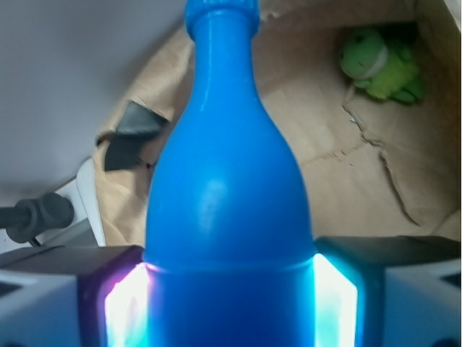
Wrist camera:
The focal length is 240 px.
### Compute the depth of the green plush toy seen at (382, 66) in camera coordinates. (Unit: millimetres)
From the lens, the green plush toy seen at (382, 66) is about 160 millimetres away.

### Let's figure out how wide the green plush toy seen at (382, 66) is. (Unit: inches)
Edge to edge, the green plush toy seen at (382, 66) spans 1.7 inches.

